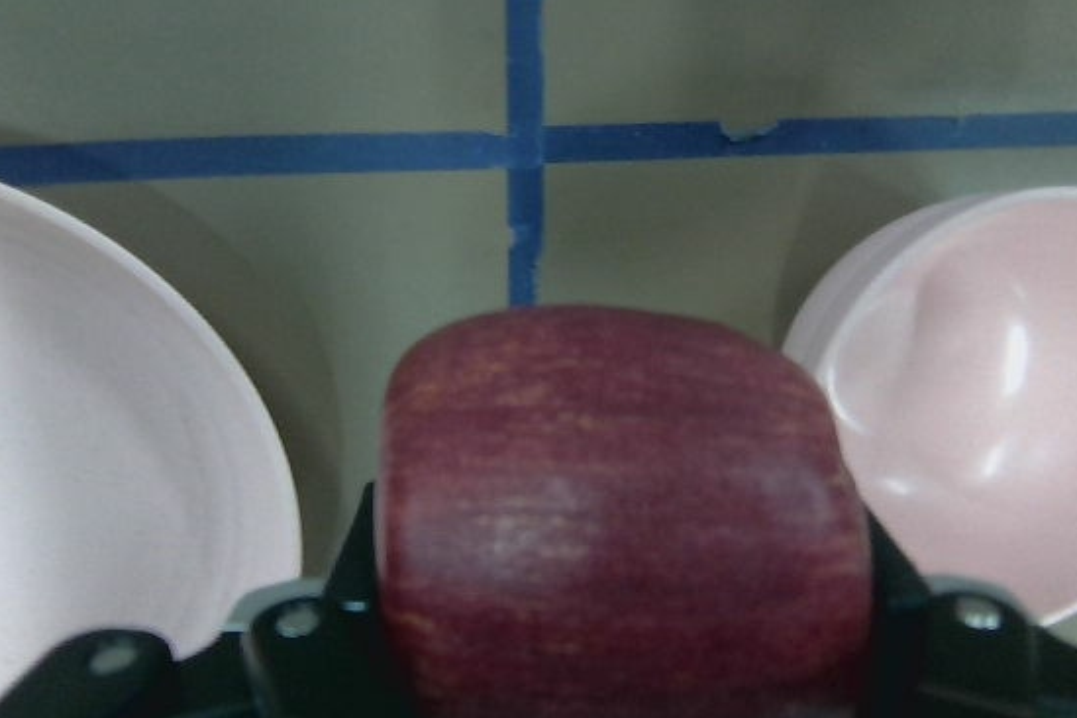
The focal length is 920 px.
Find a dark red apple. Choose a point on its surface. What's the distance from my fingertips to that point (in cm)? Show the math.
Where the fingertips would meet: at (607, 529), depth: about 15.9 cm
Dark red apple: at (624, 546), depth: about 10.9 cm
Ahead = object depth - fingertip depth = 10.9 - 15.9 = -5.0 cm
Right of the fingertips: about -0.2 cm
Down from the fingertips: about -1.0 cm
Distance = sqrt(ahead^2 + right^2 + down^2) = sqrt((-5.0)^2 + (-0.2)^2 + (-1.0)^2) = 5.1 cm
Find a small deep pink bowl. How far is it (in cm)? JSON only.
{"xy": [977, 340], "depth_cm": 26.5}
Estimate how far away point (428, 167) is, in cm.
23.6
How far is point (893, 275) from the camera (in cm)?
21.3
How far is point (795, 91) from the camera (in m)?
0.249
